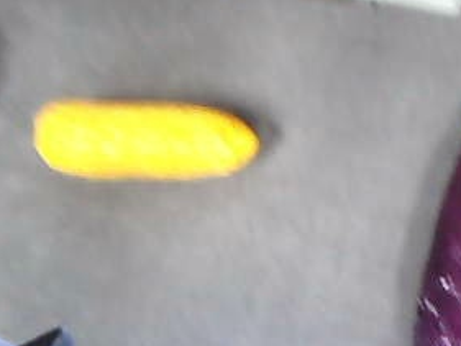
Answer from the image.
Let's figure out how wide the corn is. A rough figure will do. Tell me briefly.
About 42 mm, judging by the image.
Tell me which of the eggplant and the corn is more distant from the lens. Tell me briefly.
The corn is further away.
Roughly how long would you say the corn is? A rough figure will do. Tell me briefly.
128 mm end to end.
